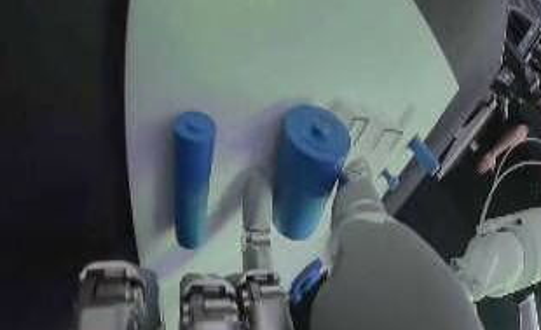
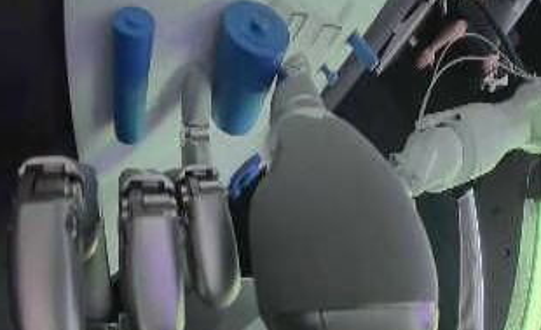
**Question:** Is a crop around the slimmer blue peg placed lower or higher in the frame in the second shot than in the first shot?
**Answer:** Higher.

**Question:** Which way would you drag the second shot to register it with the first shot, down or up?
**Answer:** Down.

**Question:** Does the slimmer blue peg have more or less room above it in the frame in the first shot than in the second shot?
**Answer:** More.

